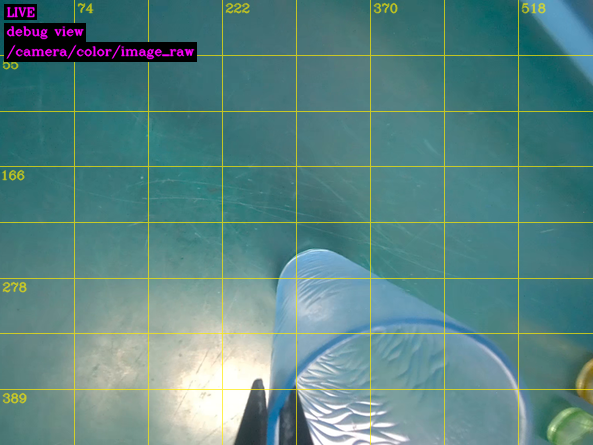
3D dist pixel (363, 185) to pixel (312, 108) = 7.3 centimeters
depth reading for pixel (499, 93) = 26.2 centimeters
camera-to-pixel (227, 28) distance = 17.8 centimeters
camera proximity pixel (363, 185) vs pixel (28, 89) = pixel (28, 89)
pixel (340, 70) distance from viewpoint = 20.8 centimeters
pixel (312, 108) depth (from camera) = 20.3 centimeters
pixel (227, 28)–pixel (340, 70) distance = 8.8 centimeters
